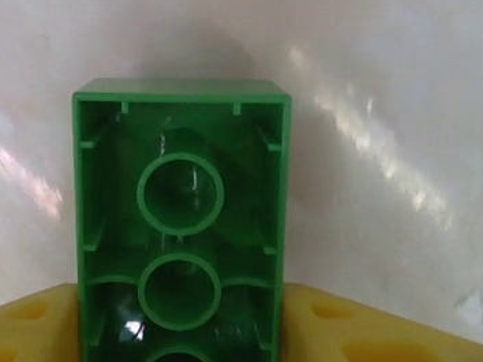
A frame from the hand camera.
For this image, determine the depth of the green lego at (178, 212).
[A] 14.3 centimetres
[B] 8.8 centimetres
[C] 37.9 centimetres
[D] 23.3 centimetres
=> [B]
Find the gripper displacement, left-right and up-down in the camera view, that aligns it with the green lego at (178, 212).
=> 0.0 centimetres left, 1.9 centimetres up
